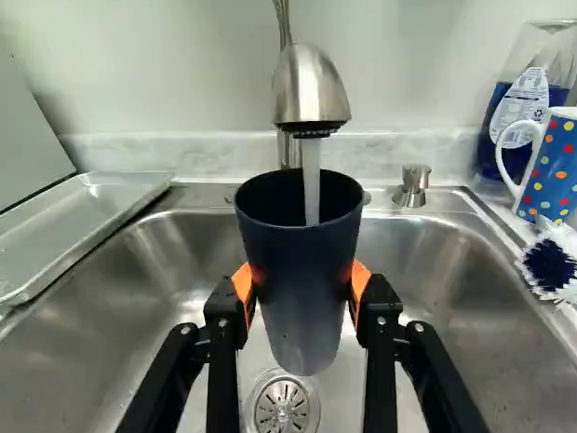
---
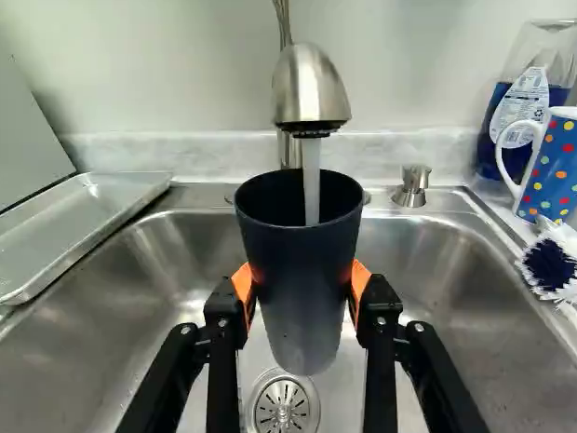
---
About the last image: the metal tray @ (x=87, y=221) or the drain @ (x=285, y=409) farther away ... metal tray
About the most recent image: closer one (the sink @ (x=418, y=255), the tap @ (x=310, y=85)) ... tap
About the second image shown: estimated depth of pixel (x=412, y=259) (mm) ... 357
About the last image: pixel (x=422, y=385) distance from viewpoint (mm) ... 98
